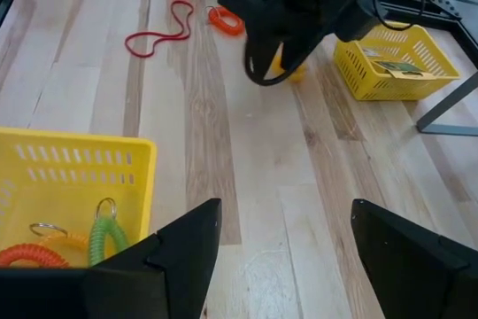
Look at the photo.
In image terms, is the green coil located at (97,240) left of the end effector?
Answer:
Yes.
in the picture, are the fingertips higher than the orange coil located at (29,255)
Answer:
Yes.
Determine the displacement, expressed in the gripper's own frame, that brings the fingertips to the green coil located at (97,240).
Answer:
Left by 122 mm; down by 65 mm; forward by 69 mm.
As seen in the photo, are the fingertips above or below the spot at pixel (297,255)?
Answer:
Above.
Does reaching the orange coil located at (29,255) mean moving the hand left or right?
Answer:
Left.
